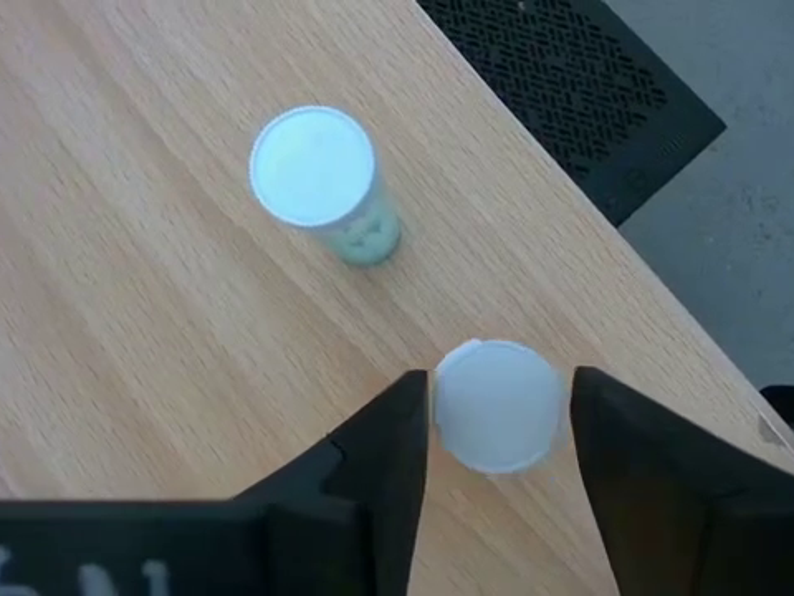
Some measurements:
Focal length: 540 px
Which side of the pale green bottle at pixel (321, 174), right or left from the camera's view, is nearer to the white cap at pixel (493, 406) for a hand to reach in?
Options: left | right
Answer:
right
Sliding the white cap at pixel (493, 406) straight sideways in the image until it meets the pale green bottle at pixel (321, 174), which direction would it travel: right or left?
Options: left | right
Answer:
left
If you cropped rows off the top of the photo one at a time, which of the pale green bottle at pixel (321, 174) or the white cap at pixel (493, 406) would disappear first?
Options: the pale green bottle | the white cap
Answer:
the pale green bottle
